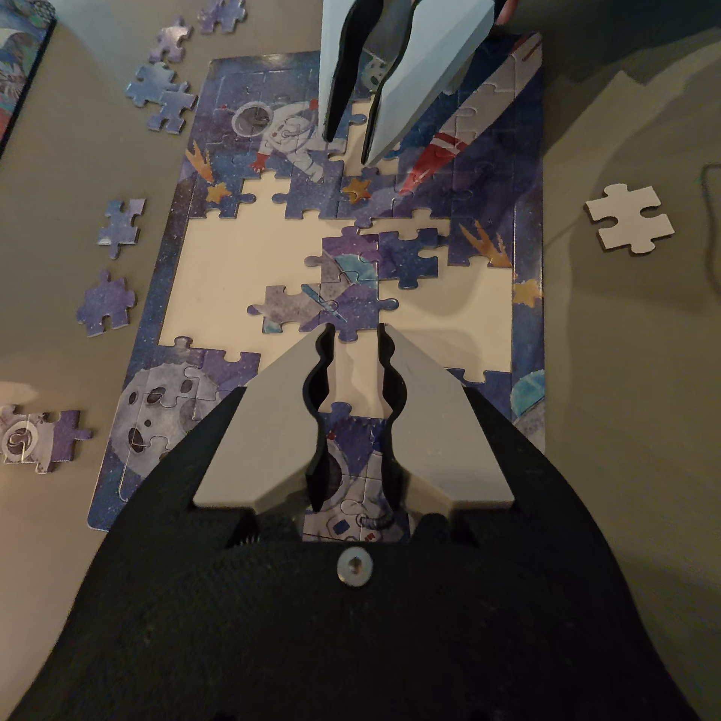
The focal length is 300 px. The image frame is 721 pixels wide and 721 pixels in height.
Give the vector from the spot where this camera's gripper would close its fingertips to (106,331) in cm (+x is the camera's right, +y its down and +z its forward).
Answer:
(-14.9, -0.2, 2.4)

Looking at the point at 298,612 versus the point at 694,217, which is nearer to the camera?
the point at 298,612

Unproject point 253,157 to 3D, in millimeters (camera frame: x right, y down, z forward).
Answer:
(-67, -127, 189)

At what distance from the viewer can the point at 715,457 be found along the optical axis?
12.3cm

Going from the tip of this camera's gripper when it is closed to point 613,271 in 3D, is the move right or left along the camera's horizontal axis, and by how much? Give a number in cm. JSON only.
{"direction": "right", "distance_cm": 12.1}

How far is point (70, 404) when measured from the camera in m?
0.170

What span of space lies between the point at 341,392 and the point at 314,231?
0.306ft

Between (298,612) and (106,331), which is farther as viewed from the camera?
(106,331)

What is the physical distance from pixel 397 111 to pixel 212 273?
4.91 inches

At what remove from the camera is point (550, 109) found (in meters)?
0.167

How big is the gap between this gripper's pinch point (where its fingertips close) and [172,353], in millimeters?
106

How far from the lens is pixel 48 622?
14.6 centimetres

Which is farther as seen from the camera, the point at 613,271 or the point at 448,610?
the point at 613,271

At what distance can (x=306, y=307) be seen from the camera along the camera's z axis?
0.163m

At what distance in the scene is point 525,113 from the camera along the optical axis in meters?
0.169

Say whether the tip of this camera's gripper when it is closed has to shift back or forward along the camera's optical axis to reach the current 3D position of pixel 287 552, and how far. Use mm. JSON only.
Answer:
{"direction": "back", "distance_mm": 101}

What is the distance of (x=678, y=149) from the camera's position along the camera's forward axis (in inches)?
5.99

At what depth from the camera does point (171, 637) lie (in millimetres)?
43

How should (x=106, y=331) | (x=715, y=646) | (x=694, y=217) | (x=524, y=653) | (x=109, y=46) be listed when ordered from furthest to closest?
(x=109, y=46), (x=106, y=331), (x=694, y=217), (x=715, y=646), (x=524, y=653)

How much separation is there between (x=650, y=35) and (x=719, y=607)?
279 millimetres

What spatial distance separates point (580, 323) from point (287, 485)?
0.148 m

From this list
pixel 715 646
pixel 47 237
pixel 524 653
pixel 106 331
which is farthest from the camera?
pixel 47 237

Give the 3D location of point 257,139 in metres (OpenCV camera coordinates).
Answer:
(-0.066, -0.140, 0.192)

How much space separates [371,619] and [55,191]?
307mm

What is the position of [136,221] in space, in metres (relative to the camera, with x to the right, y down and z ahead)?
(-0.143, -0.089, 0.193)

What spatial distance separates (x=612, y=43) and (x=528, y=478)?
251mm

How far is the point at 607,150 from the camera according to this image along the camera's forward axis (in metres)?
0.157
